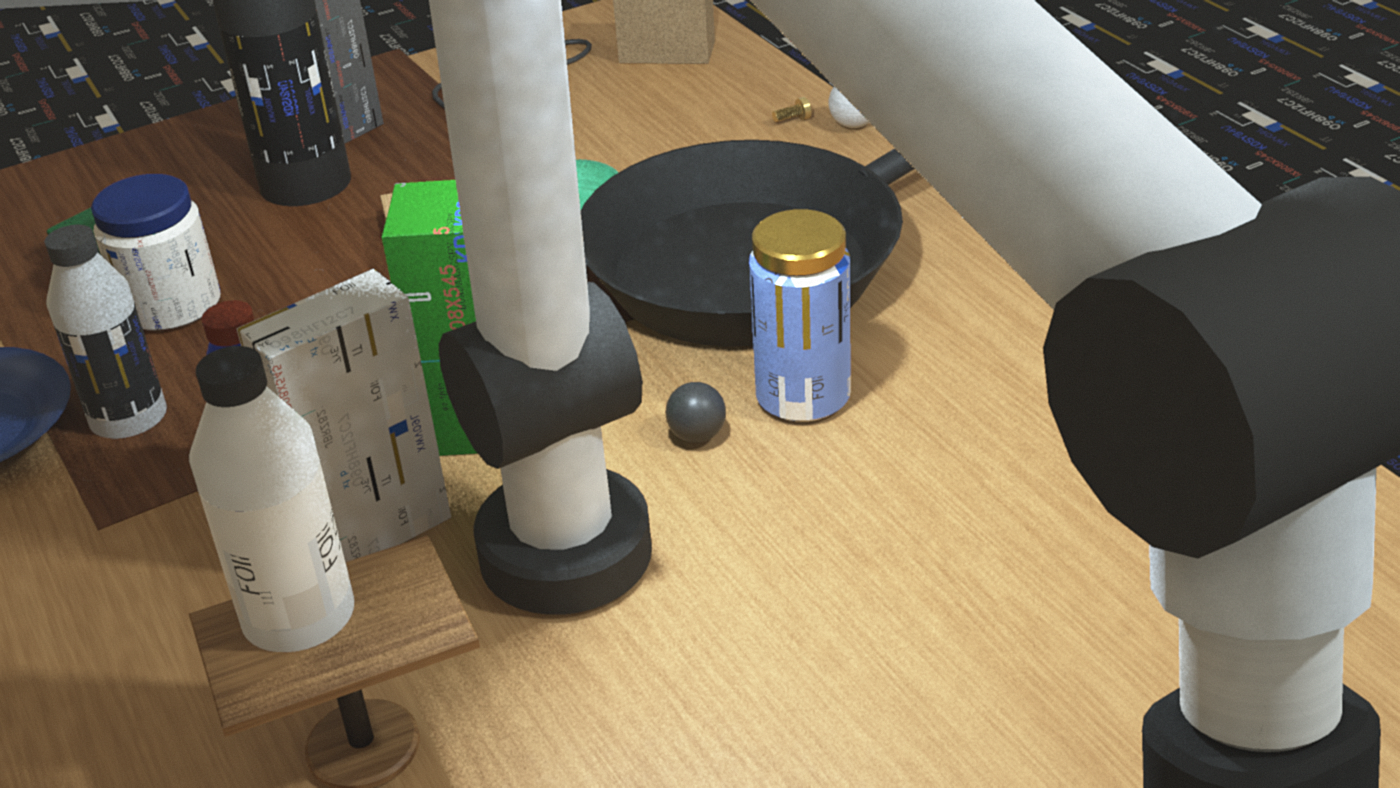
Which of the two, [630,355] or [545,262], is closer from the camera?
[545,262]

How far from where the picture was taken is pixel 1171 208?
0.460m

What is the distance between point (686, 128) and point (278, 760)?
2.355 feet

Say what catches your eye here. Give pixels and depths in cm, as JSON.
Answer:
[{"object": "ball", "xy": [695, 412], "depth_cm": 109.0}]

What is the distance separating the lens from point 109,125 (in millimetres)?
3200

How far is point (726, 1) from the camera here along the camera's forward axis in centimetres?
347.8

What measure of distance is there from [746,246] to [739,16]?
2221mm

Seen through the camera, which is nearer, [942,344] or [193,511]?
[193,511]

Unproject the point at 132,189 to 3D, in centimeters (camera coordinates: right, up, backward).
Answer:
(-41.0, 14.8, -123.0)

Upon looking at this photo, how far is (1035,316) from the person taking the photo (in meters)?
1.207

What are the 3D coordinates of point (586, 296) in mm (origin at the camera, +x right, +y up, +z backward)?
(-61, 52, -914)

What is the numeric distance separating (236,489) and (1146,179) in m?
0.477

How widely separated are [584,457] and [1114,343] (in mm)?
541

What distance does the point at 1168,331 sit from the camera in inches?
16.88

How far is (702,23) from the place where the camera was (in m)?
1.526

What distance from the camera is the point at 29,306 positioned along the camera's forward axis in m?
1.292

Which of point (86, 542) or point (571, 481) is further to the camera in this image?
point (86, 542)

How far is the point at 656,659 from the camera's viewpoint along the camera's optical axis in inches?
37.93
